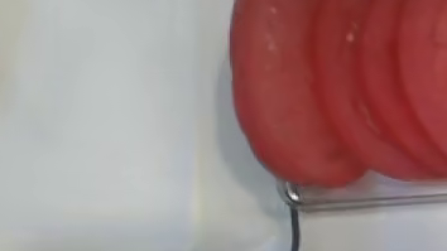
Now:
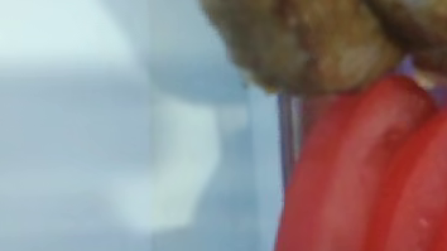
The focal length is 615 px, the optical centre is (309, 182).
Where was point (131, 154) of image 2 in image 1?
[176, 27]
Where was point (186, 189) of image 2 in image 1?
[212, 52]
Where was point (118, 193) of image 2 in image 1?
[167, 56]
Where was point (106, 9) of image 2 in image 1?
out of view
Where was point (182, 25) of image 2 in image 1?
out of view
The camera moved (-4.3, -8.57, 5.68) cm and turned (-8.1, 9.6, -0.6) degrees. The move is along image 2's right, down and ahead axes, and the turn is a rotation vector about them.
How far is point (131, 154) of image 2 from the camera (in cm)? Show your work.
Match in image 1: (176, 27)
Lens distortion: small
With the camera's turn undone = (176, 27) rotated by (8.1, -9.6, 0.6) degrees = (55, -83)
Disparity in y = -83 − 154 = -237 px
Pixels from centre = -83 − 182 = -265 px
Depth = (focal length × move down − pixels from centre × move ahead) / disparity = (615 × (-8.57) − (-265) × 5.68) / (-237) = (-5270.55 − (-1505.2)) / (-237) = -3765.35 / (-237) = 15.9 cm
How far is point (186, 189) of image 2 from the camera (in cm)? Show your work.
Match in image 1: (212, 52)
Lens distortion: small
With the camera's turn undone = (212, 52) rotated by (8.1, -9.6, 0.6) degrees = (98, -52)
Disparity in y = -52 − 189 = -241 px
Pixels from centre = -52 − 182 = -234 px
Depth = (focal length × move down − pixels from centre × move ahead) / disparity = (615 × (-8.57) − (-234) × 5.68) / (-241) = (-5270.55 − (-1329.12)) / (-241) = -3941.43 / (-241) = 16.4 cm
